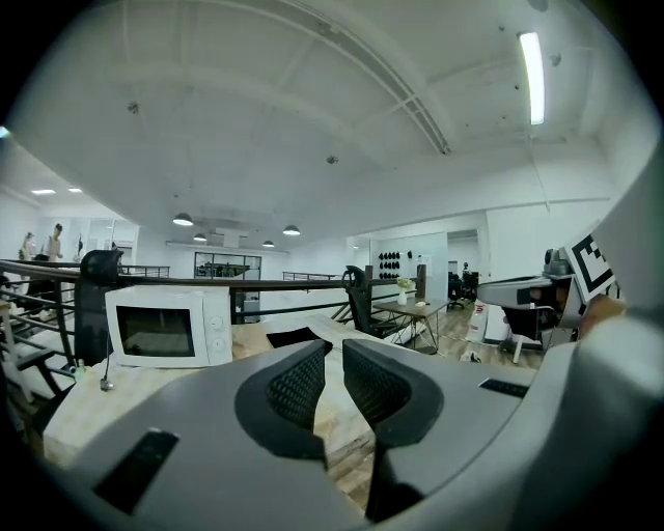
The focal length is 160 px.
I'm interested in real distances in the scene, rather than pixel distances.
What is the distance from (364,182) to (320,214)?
1.818m

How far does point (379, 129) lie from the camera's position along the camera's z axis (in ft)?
7.159

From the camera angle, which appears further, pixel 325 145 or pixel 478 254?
pixel 478 254

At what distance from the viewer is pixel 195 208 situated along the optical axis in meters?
3.929

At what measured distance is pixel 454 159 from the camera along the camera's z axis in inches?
89.01

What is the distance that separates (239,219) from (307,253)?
9.575ft

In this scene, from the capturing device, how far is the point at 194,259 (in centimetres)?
521.1

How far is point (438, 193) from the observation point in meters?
2.510

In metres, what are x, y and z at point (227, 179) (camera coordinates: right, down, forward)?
(-2.550, -2.056, 3.101)

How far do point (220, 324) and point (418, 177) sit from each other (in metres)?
3.762

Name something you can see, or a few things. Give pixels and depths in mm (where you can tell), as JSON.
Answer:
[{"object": "bag", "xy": [296, 337], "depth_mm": 738}, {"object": "white microwave", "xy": [167, 327]}]

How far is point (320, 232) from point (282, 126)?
10.520 feet

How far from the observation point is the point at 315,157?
2828 millimetres

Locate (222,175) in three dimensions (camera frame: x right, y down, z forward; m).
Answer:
(-2.577, -2.077, 2.917)

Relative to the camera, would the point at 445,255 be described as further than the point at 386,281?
Yes

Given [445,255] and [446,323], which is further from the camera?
[445,255]

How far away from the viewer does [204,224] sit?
4.842m

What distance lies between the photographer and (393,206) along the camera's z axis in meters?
3.220
